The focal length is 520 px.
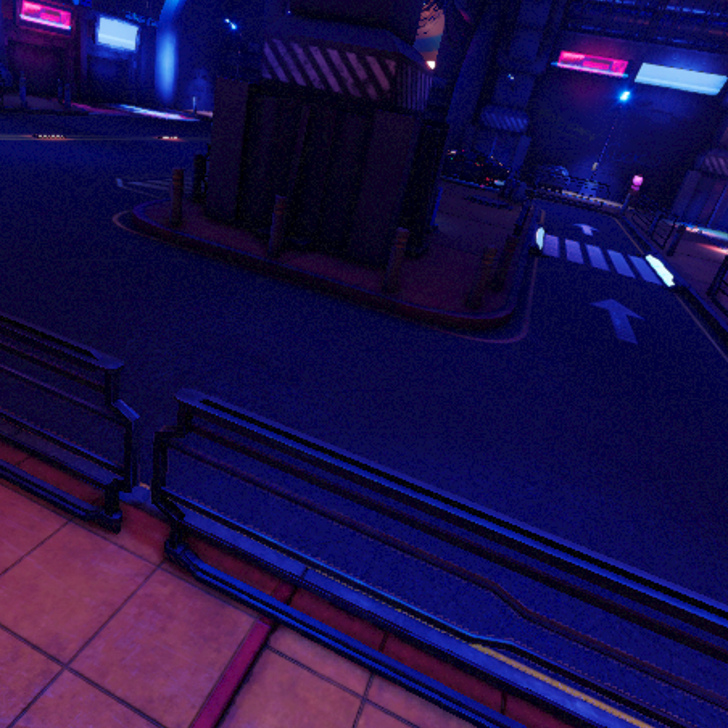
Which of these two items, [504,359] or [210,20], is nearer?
[504,359]

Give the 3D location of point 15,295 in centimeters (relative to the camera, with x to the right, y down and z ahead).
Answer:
(-442, -87, 620)

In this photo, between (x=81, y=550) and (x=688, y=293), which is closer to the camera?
(x=81, y=550)

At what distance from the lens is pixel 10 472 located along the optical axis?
3416mm

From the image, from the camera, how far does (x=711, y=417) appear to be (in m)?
7.46

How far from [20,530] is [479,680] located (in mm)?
2898

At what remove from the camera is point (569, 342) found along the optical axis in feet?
29.6

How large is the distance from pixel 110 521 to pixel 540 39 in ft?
114

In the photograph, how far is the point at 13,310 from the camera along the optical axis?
5.88 metres

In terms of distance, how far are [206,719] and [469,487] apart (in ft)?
9.82

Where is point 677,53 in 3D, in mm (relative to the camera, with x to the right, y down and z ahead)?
(17816, -17819, 30271)

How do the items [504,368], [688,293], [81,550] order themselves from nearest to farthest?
[81,550] < [504,368] < [688,293]

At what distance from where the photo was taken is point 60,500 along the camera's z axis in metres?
3.34

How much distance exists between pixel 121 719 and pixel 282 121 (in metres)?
9.49

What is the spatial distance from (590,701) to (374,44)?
9711 mm

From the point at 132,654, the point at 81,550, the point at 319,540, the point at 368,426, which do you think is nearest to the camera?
the point at 132,654

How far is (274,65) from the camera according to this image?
9626mm

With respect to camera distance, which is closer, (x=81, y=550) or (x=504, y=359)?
(x=81, y=550)

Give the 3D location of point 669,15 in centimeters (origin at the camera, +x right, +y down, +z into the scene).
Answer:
(1720, -1985, 2990)

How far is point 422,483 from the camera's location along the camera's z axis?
7.84ft

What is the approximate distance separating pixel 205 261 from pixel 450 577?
270 inches

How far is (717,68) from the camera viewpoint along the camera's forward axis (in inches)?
1181

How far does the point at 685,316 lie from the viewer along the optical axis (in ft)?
40.1
